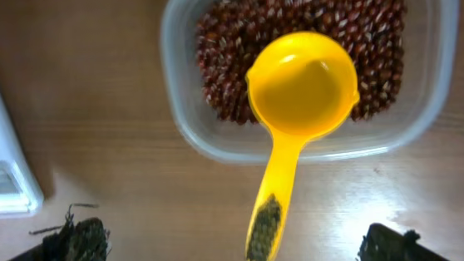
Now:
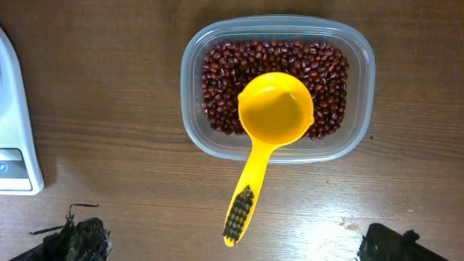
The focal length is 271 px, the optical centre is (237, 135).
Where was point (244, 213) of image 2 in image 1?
[271, 230]
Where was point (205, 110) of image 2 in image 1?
[208, 96]
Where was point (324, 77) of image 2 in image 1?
[369, 32]
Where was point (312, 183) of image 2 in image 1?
[355, 173]
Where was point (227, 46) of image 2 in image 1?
[226, 4]
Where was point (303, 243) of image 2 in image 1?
[346, 243]
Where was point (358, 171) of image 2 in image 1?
[417, 154]
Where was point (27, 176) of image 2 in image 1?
[21, 190]
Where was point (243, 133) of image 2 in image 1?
[261, 122]
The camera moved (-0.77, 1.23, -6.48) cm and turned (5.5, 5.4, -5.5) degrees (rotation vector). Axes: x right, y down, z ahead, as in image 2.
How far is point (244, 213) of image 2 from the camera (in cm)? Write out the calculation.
Match in image 1: (271, 230)
Lens distortion: small
With the camera's turn undone = (271, 230) rotated by (-5.5, -5.4, 5.5) degrees = (235, 261)
Shift in y = 261 - 213 = 48 px
Pixels from centre = 261 - 135 = 126 px
Depth = (focal length * move down - pixels from centre * move ahead) / shift = (271 * 1.23 - 126 * (-6.48)) / 48 = (333.33 - (-816.48)) / 48 = 1149.81 / 48 = 24.0 cm
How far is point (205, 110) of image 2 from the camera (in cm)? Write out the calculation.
Match in image 1: (208, 96)
Lens distortion: small
With the camera's turn undone = (208, 96) rotated by (-5.5, -5.4, 5.5) degrees = (185, 118)
Shift in x = 185 - 205 = -20 px
Pixels from centre = 185 - 237 = -52 px
Depth = (focal length * move right - pixels from centre * move ahead) / shift = (271 * (-0.77) - (-52) * (-6.48)) / (-20) = (-208.67 - 336.96) / (-20) = -545.63 / (-20) = 27.3 cm
